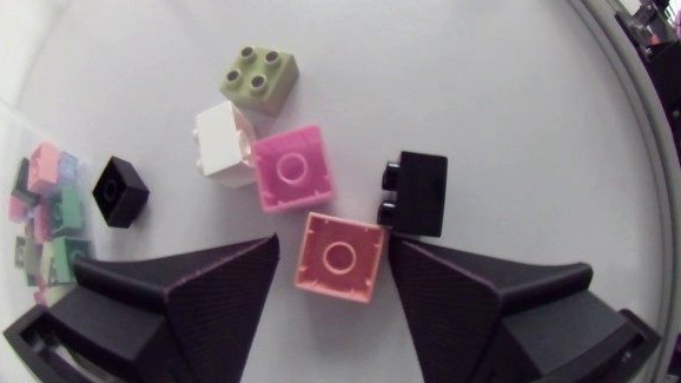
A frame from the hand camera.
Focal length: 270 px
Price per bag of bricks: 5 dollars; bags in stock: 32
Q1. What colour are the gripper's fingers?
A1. Black

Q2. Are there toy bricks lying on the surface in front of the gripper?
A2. Yes, several toy bricks are lying on the surface.

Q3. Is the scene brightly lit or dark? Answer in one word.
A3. Bright

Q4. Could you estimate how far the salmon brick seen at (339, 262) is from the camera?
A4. 11 centimetres

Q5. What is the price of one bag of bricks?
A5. One bag of bricks costs 5 dollars.

